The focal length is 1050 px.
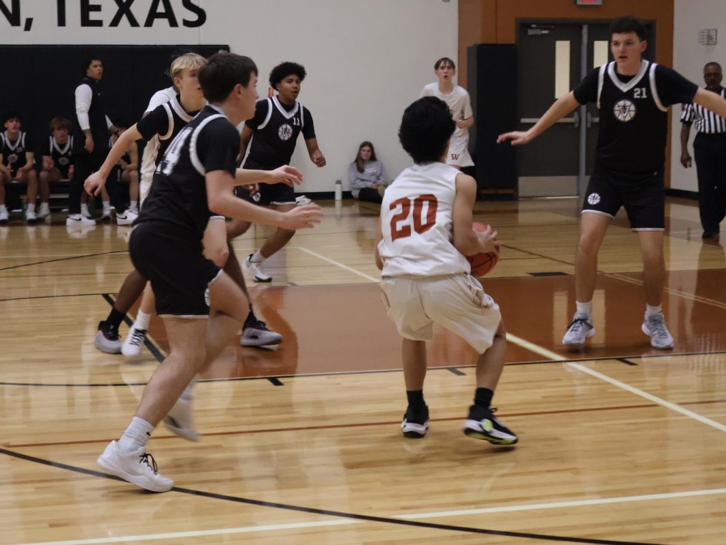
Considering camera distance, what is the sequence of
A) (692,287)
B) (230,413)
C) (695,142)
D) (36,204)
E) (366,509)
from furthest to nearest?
(36,204)
(695,142)
(692,287)
(230,413)
(366,509)

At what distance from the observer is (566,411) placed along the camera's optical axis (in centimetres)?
472

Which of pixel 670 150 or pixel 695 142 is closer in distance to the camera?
pixel 695 142

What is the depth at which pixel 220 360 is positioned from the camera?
5775 mm

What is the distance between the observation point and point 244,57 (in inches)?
154

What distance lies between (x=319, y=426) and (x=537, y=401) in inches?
42.0

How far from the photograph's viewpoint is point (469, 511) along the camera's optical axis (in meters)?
3.51

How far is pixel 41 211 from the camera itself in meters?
13.4

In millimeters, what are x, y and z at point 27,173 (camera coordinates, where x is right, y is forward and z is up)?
(-4179, 13060, 1233)

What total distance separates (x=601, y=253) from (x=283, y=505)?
6695mm

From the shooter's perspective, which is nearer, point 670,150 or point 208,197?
point 208,197

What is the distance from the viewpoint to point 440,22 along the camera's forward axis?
15.8 metres

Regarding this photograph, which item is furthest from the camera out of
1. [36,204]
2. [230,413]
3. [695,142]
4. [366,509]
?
[36,204]

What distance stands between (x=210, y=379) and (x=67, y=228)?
7.62 metres

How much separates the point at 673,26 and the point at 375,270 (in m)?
9.04

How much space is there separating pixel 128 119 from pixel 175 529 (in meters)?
11.8

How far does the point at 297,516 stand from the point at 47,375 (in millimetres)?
2447

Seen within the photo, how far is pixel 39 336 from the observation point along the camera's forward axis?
6.44m

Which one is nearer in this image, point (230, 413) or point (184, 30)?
point (230, 413)

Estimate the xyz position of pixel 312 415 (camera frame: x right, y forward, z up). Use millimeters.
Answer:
(-225, 4698, -640)

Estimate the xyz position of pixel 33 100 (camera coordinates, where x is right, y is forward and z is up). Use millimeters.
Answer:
(-4474, 14214, 2329)

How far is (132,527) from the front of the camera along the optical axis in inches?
133

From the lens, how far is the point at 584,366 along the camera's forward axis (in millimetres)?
5568
